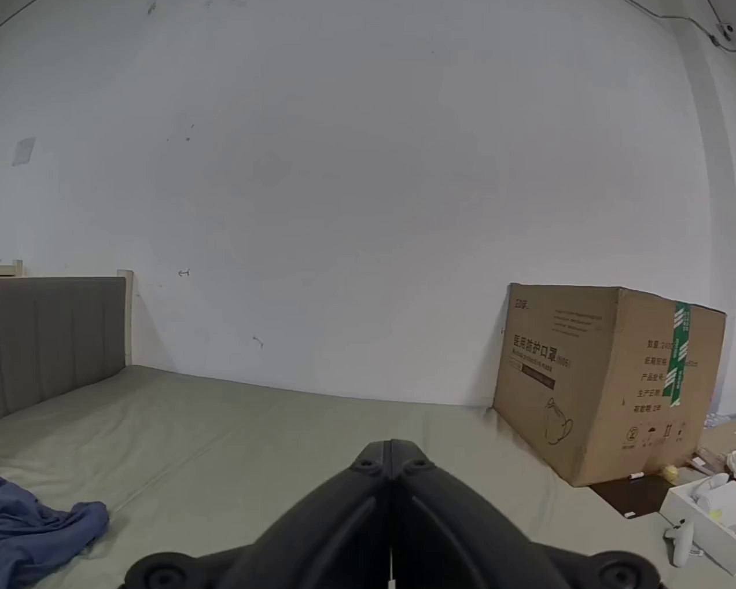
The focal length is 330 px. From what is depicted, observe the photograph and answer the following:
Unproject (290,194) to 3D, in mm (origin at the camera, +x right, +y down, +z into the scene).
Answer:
(-283, -365, 1145)

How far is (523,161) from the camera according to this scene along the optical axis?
114.9 cm

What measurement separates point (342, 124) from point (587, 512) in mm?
1396

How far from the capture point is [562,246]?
1168mm

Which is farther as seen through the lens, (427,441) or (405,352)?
(405,352)

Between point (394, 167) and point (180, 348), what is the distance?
1069 mm

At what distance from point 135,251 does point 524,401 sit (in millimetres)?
1567

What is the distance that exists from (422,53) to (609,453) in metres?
1.542

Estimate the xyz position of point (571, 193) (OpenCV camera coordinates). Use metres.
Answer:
(0.838, -0.432, 1.156)

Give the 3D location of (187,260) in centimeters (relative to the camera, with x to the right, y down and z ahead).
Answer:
(-69.5, -13.5, 114.5)

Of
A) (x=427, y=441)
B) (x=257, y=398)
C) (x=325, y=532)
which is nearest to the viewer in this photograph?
(x=325, y=532)

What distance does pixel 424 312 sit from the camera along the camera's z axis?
1175 mm

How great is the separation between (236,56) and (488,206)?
124.2cm

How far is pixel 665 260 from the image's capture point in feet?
3.865

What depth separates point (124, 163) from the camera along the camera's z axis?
111.7 centimetres

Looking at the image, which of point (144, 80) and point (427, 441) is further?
point (144, 80)

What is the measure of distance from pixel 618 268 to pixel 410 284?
955 millimetres

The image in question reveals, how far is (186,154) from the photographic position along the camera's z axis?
1.126 metres

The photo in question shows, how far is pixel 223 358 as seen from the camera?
1159mm

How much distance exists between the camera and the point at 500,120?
114.0 centimetres

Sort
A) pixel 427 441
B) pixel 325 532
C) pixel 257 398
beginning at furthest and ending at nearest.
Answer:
1. pixel 257 398
2. pixel 427 441
3. pixel 325 532

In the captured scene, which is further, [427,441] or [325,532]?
[427,441]

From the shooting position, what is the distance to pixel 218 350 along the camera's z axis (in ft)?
3.798
